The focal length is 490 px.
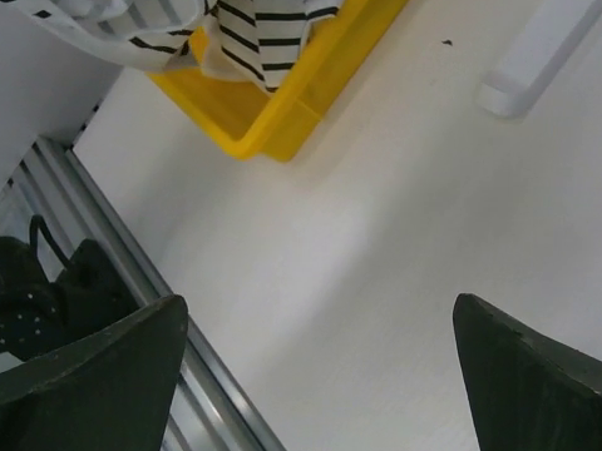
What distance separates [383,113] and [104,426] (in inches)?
12.76

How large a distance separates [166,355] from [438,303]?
224 mm

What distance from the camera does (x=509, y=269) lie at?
0.297 metres

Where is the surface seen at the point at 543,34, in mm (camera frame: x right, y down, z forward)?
(153, -121, 302)

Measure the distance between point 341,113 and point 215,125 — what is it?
0.332 feet

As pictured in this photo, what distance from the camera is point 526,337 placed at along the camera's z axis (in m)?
0.106

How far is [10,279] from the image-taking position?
1.220 ft

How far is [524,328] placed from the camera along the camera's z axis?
113 millimetres

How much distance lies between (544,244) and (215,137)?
24.6 centimetres

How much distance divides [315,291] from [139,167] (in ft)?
0.869

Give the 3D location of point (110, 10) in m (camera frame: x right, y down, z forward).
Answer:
(-0.096, -0.109, 0.258)

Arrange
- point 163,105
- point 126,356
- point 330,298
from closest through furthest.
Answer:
point 126,356 → point 330,298 → point 163,105

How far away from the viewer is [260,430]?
0.369 m

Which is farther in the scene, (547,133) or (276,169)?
(276,169)

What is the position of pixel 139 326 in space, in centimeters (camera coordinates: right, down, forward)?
(-3.8, 2.4, 11.7)

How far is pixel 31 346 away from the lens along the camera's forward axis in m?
0.386

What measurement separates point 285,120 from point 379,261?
129mm

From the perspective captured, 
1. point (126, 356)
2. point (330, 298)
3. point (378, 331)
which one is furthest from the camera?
point (330, 298)

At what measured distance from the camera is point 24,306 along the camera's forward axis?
373 millimetres

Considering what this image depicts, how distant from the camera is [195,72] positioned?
50.9 centimetres

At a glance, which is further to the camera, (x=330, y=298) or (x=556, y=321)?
(x=330, y=298)

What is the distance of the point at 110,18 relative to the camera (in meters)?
0.261

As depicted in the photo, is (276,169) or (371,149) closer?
(371,149)
